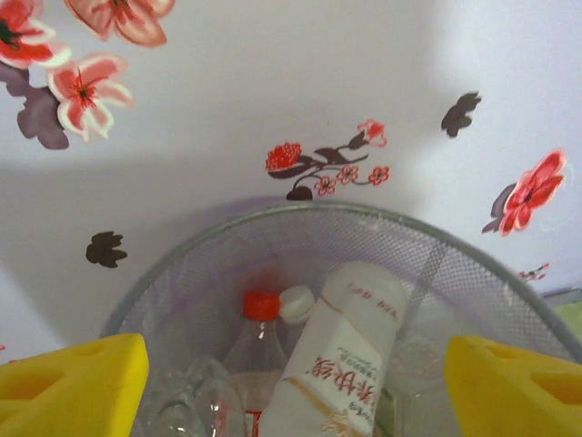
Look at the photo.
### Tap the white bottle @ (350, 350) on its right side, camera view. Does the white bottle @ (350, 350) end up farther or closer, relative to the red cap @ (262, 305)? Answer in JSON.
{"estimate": "closer"}

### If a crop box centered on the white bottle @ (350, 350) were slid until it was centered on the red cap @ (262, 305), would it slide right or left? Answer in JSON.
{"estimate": "left"}

